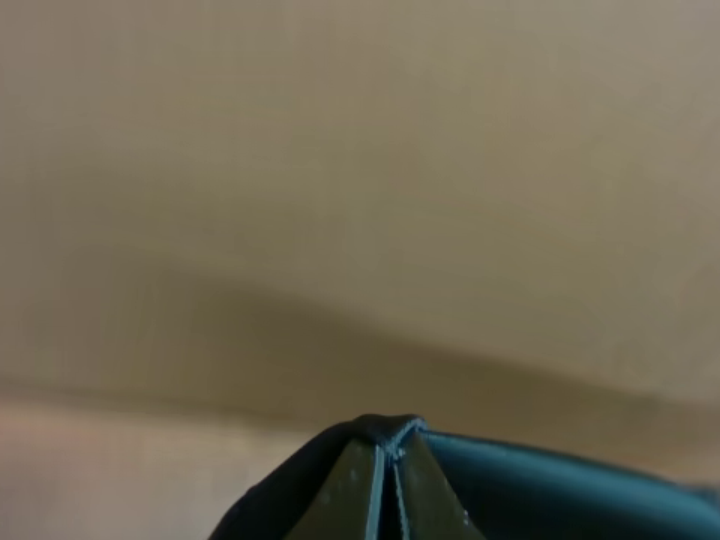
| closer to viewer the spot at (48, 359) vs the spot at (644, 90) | spot at (644, 90) |
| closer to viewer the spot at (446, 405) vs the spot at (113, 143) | spot at (113, 143) |
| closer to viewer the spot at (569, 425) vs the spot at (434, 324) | spot at (434, 324) |
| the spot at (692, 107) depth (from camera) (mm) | 281 |
